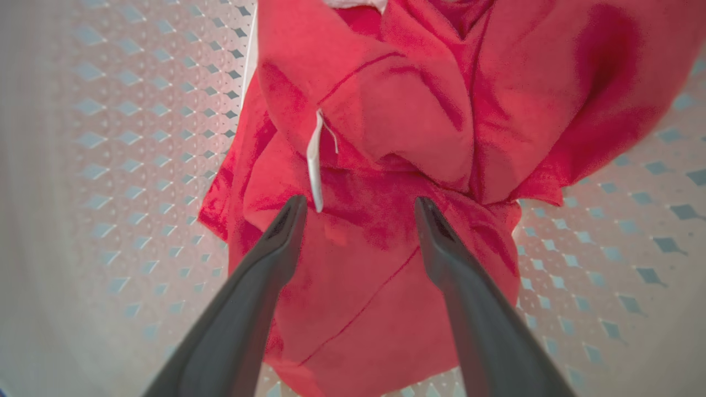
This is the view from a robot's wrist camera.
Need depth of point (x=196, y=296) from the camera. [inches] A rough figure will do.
I'd estimate 6 inches.
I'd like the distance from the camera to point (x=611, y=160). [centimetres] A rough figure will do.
The camera is 12 centimetres from point (x=611, y=160).
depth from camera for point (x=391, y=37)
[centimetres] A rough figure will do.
Estimated at 12 centimetres.
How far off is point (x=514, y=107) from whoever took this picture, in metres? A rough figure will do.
0.12 metres.
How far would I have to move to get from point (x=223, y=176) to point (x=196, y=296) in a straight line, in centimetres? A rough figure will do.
Estimated: 7 centimetres.
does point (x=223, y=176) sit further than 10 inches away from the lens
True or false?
false
